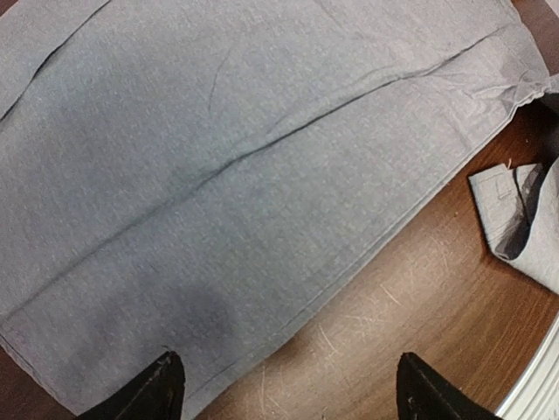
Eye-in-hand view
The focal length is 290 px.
For alignment with the grey cloth near column 210, row 159, the direction of travel is left.
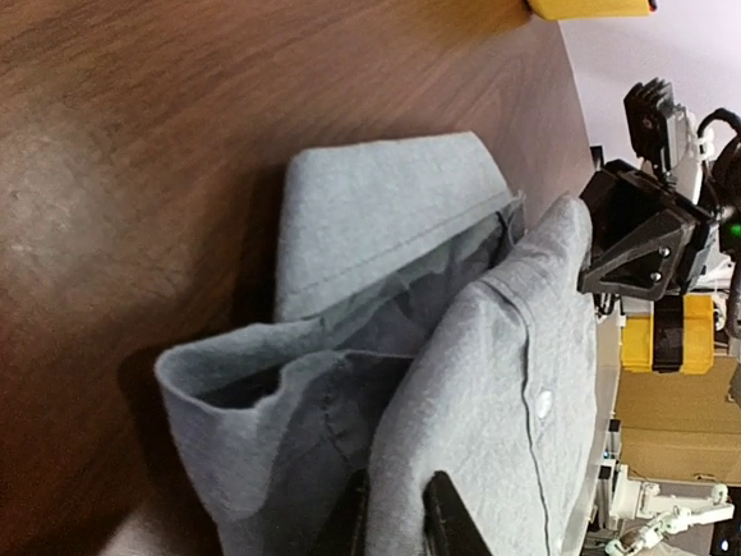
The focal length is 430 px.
For alignment with the grey cloth near column 492, row 407, the direction of travel is right.
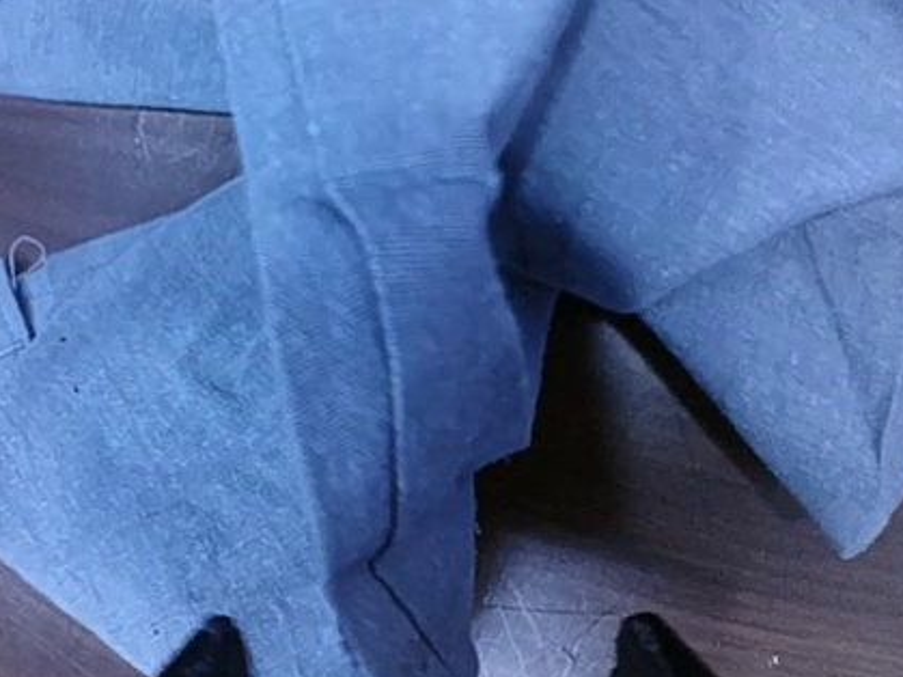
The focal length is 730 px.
For alignment with the grey cloth near column 733, row 57, the direction of travel is right.
